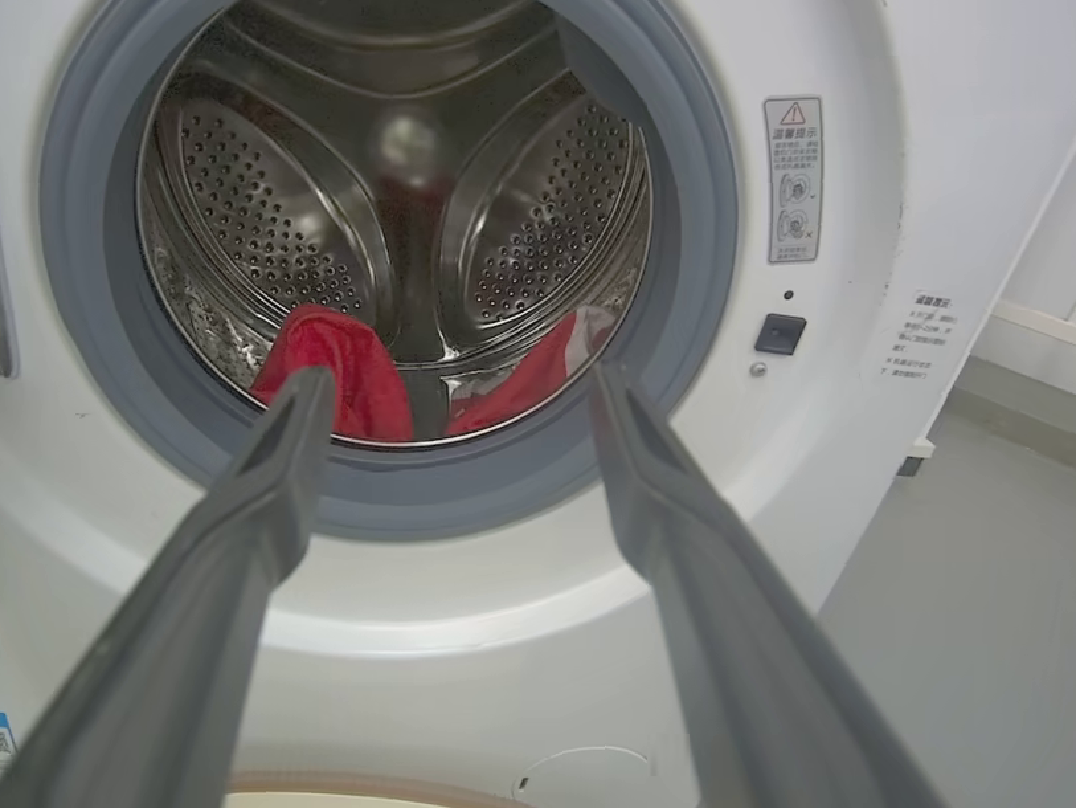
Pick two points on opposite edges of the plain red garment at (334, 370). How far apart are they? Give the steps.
Real span ≈ 11.9 cm
Opposite edges: (273, 345), (407, 401)
Span in the image = sqrt((407 - 273)^2 + (401 - 345)^2) = 145 px
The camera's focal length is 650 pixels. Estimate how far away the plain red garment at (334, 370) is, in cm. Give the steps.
Depth = focal length * real span / span in the image = 650 * 11.9 / 145 = 53.3 cm
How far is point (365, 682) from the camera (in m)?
0.434
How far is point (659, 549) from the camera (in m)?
0.074
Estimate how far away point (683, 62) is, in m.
0.285
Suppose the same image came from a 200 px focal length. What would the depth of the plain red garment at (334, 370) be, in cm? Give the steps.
Depth = focal length * real span / span in the image = 200 * 11.9 / 145 = 16.4 cm
